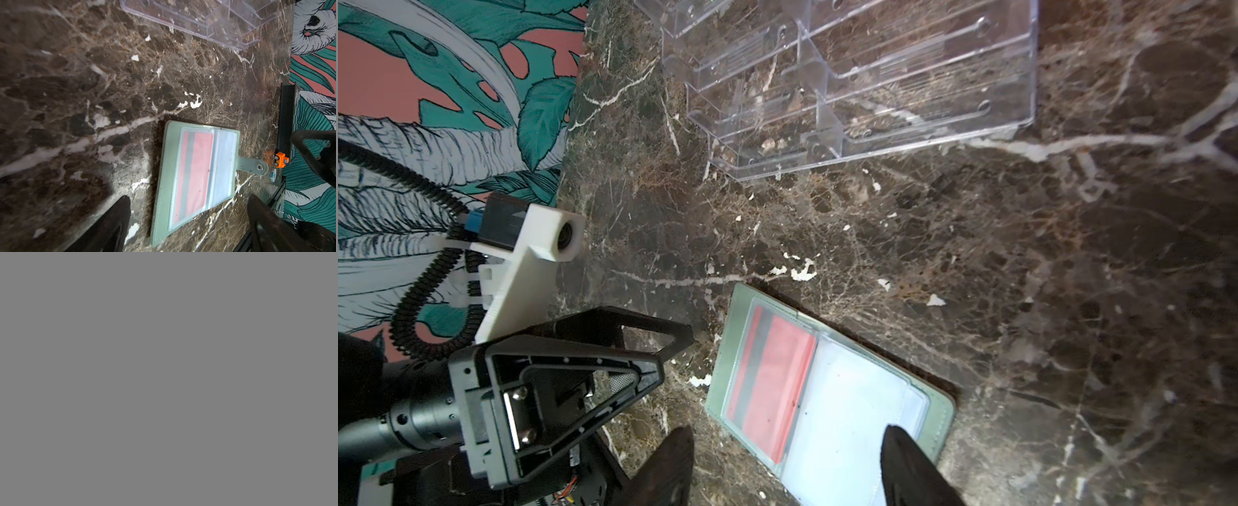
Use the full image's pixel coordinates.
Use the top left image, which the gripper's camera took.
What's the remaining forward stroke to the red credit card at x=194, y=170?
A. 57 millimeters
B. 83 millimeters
A.
